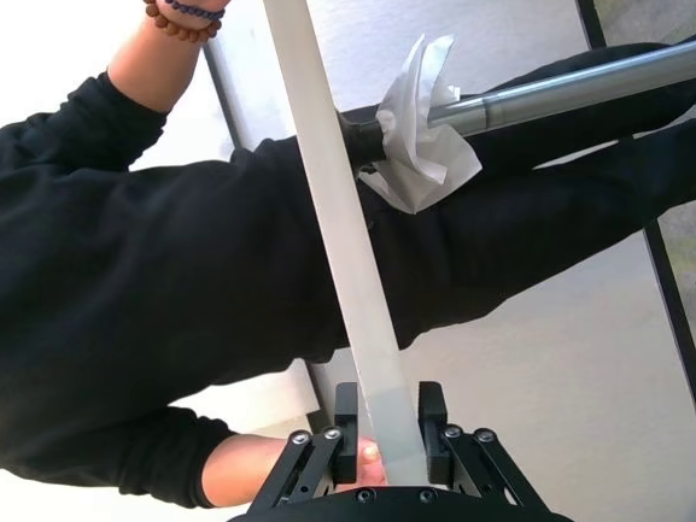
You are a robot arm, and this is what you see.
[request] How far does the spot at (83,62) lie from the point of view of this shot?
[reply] around 1.23 meters
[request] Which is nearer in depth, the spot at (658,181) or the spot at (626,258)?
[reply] the spot at (658,181)
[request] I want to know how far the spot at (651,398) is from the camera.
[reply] around 1.23 meters
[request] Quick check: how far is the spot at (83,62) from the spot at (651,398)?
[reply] around 1.73 meters
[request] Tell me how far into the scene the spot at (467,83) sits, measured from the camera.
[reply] around 1.22 meters
